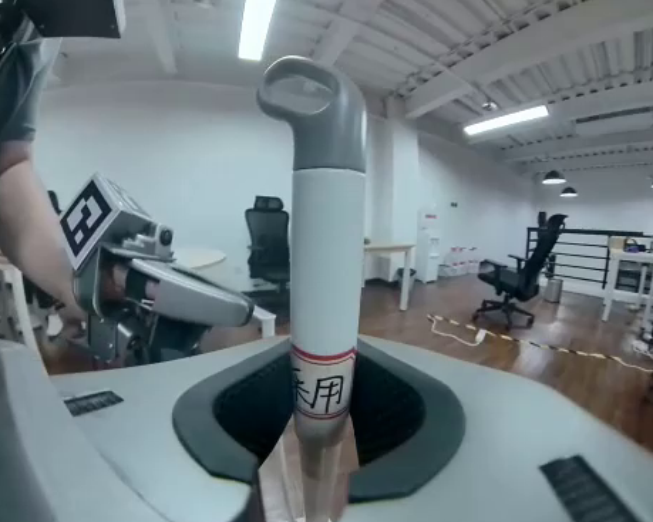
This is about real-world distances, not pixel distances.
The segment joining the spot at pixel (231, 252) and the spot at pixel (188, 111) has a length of two hundred six centimetres.
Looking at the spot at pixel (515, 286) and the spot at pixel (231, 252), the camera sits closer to the spot at pixel (515, 286).
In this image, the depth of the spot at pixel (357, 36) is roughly one hundred seventy-five centimetres.
